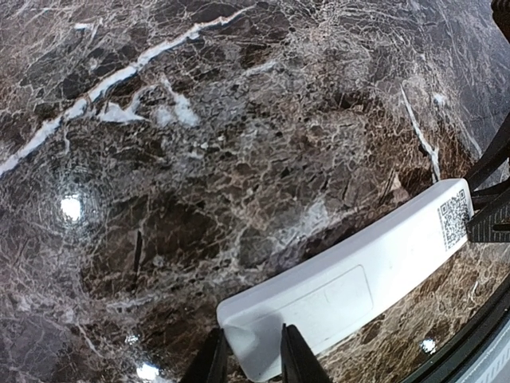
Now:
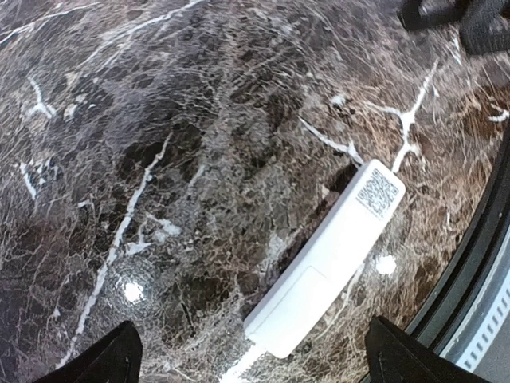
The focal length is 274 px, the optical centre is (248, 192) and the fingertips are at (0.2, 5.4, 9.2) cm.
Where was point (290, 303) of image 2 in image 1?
[312, 309]
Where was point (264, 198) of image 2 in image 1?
[331, 146]
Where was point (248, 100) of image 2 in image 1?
[357, 33]
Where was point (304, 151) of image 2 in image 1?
[393, 123]
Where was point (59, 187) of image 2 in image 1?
out of view
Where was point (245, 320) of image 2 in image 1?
[221, 303]
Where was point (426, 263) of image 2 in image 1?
[440, 325]
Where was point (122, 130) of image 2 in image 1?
out of view
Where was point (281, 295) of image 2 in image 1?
[306, 290]
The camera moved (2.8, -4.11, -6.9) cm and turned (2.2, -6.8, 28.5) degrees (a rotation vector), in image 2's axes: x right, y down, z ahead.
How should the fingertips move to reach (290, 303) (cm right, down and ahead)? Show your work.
Same point in image 1: (312, 309)
Lens distortion: significant, but it mostly cancels in the depth
Corrected for the turn = (312, 309) rotated by (-2.2, 6.8, -28.5) degrees = (402, 271)
Disparity in x = 402 - 290 = 112 px
Pixels from centre = 402 - 248 = 154 px
Depth = (focal length * move right - pixels from centre * move ahead) / disparity = (274 * 2.8 - 154 * (-6.9)) / 112 = (767.2 - (-1062.6)) / 112 = 1829.8 / 112 = 16.3 cm
Right of the camera ~ 2.7 cm
Down from the camera ~ 7.1 cm
From the fingertips = (right, down, depth) - fingertips = (2.7, 7.1, 16.3) - (0.2, 5.4, 9.2) = (2.5, 1.7, 7.1) cm
Between the fingers? no
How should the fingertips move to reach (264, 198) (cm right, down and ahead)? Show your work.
Same point in image 1: (331, 146)
Lens distortion: small
Corrected for the turn = (331, 146) rotated by (-2.2, 6.8, -28.5) degrees = (335, 112)
Disparity in y = 112 - 198 = -86 px
Pixels from centre = 112 - 192 = -80 px
Depth = (focal length * move down - pixels from centre * move ahead) / disparity = (274 * (-4.11) - (-80) * (-6.9)) / (-86) = (-1126.14 - 552) / (-86) = -1678.14 / (-86) = 19.5 cm
Right of the camera = (x - centre x) * depth / focal length = (264 - 248) * 19.5 / 274 = 1.1 cm
Down from the camera = (y - centre y) * depth / focal length = (198 - 192) * 19.5 / 274 = 0.4 cm
From the fingertips = (right, down, depth) - fingertips = (1.1, 0.4, 19.5) - (0.2, 5.4, 9.2) = (0.9, -5.0, 10.3) cm
Between the fingers? no
